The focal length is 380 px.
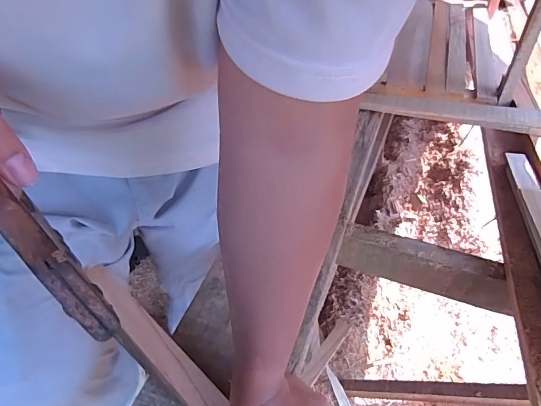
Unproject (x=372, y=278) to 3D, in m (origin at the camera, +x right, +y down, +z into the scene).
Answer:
(0.294, 0.221, 1.057)

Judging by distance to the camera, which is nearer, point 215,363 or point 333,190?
point 333,190

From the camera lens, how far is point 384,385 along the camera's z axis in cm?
75.3

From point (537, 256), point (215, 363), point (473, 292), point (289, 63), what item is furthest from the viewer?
point (473, 292)

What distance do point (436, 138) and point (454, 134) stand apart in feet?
0.23

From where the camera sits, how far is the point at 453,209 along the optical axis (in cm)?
108.0

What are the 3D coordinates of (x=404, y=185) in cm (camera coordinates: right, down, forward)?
(44.3, -5.4, 123.2)

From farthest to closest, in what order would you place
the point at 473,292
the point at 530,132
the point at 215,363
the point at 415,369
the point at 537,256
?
the point at 415,369 > the point at 530,132 > the point at 473,292 > the point at 537,256 > the point at 215,363

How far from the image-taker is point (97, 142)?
1.267 feet

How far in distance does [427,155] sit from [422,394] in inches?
33.47

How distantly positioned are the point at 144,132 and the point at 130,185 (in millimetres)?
67

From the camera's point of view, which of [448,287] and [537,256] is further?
[448,287]

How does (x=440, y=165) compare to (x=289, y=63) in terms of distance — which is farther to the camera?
(x=440, y=165)

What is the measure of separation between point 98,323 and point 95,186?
0.718 ft

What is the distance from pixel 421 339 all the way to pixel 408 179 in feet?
1.79

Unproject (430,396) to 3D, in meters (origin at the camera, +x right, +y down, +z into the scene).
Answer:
(0.299, 0.362, 0.663)

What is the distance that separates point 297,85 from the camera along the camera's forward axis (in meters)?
0.21

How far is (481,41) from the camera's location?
0.92m

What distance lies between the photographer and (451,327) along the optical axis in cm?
91.9

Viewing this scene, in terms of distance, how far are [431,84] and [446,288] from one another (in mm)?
442

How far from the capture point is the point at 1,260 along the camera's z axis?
0.37 m

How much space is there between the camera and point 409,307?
0.96 meters

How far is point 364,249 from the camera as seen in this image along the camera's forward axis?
574 mm
